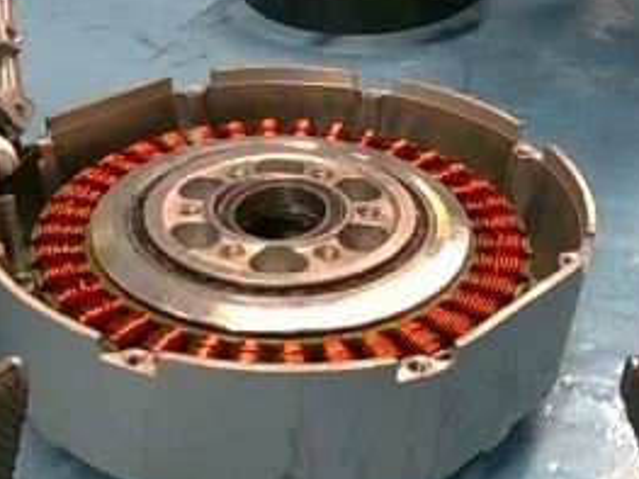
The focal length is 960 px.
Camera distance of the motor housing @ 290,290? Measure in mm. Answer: 136 mm.
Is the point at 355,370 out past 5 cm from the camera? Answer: Yes.
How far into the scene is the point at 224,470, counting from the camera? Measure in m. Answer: 0.118 m.
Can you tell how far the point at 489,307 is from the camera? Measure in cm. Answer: 13.7 cm.
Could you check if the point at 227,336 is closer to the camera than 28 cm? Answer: Yes.
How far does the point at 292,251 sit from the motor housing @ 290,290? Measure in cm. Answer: 1.0 cm.
